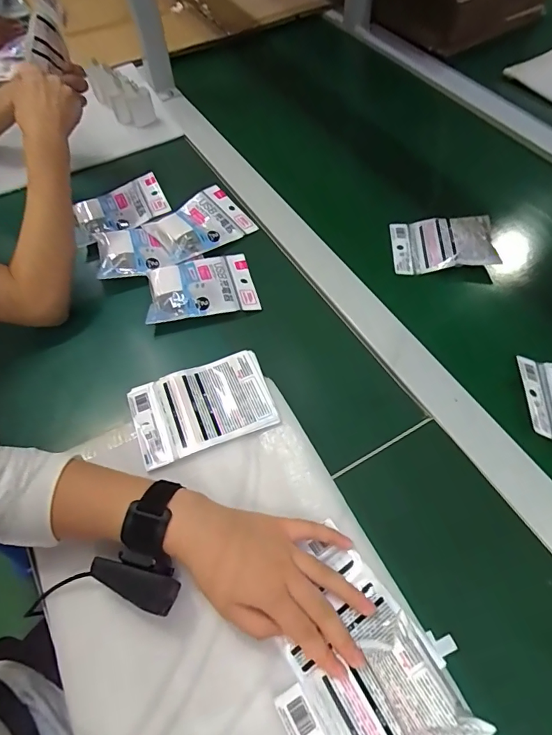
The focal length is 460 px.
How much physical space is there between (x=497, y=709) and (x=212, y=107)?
1217 millimetres

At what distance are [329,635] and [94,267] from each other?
526 millimetres

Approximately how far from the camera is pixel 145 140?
31.72 inches

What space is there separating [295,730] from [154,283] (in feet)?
1.608

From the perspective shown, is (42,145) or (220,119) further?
(220,119)

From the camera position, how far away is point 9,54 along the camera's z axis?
876 millimetres

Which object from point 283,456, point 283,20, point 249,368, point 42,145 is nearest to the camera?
point 283,456

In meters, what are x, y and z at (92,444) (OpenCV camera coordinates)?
(-0.187, 0.078, 0.471)

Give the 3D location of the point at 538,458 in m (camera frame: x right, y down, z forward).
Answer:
(0.261, 0.091, 0.457)

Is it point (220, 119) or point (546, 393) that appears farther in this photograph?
point (220, 119)

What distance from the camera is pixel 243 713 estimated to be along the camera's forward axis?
0.349m

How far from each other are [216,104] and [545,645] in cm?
117.6

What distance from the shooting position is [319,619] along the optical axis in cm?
35.4

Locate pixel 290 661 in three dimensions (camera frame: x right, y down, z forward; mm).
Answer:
(11, 230, 359)

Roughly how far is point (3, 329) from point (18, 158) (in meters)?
0.276

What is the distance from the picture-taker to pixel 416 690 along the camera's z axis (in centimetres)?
31.8

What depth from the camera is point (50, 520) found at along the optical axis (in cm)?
38.8

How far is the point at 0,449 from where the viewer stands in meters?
0.398

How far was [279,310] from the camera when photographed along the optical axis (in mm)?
615

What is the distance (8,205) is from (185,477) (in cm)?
54.2

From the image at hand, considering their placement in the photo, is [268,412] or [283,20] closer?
[268,412]

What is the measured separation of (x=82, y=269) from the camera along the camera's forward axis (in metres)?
0.631

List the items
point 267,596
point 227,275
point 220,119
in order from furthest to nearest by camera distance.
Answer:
1. point 220,119
2. point 227,275
3. point 267,596
